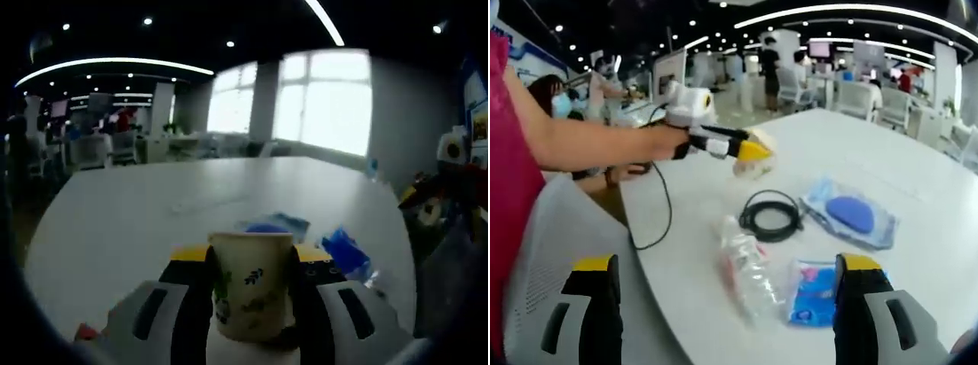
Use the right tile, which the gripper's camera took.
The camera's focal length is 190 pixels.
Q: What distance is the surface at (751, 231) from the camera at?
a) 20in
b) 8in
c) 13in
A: c
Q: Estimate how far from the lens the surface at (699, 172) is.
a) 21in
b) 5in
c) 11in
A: a
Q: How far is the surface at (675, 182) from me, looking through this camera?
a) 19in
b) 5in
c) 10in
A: a
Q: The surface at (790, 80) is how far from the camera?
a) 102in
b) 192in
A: a
